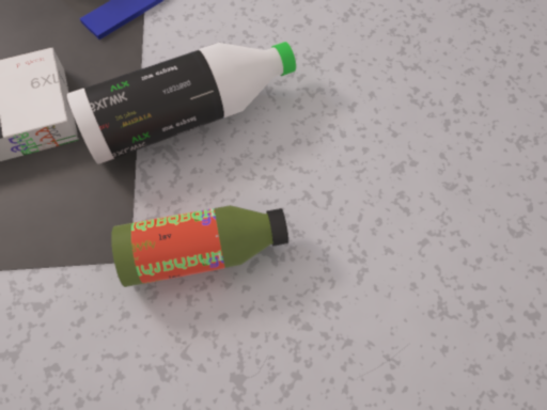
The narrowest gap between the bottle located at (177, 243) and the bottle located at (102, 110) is 7.0 cm.
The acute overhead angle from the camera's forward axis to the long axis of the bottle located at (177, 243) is 78°.
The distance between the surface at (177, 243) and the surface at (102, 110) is 13.5 cm.
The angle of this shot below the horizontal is 63°.
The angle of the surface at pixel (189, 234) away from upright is 83°.
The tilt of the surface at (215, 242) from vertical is 59°.
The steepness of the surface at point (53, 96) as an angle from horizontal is 0°.
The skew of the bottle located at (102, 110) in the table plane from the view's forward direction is 64°.
